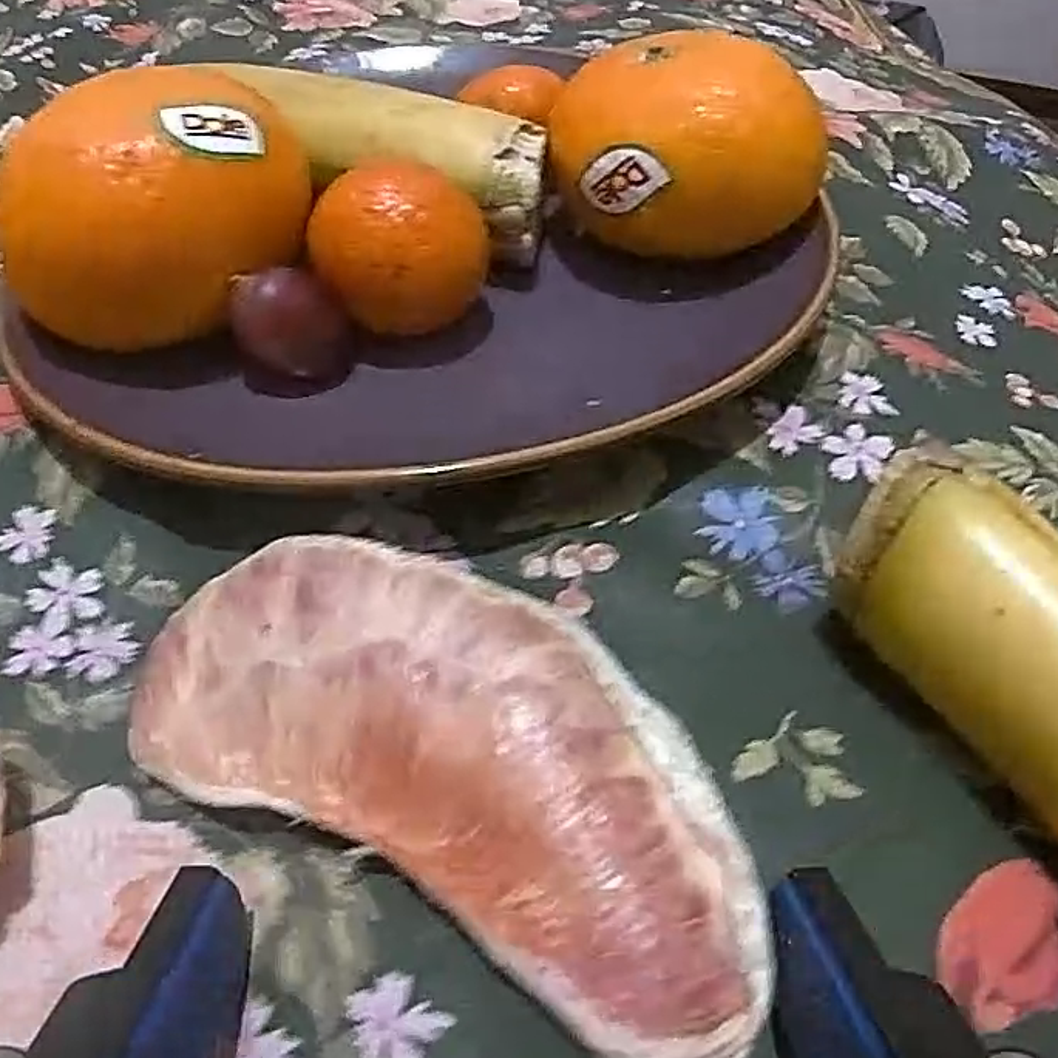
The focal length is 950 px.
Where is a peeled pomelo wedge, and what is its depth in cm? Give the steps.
Location: (382, 695)
Endpoints: (423, 890), (589, 632)
Apparent size = √((589 − 423)² + (890 − 632)²) = 307 px
Actual size ≈ 4.0 cm
Distance = focal length × actual size ÷ apparent size = 950 × 4.0 ÷ 307 = 12.4 cm
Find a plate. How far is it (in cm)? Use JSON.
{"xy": [596, 346], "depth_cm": 18.7}
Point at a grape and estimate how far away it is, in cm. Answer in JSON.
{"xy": [288, 326], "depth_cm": 16.8}
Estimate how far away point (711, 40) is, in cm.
17.5
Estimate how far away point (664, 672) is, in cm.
14.5
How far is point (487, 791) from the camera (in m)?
0.12
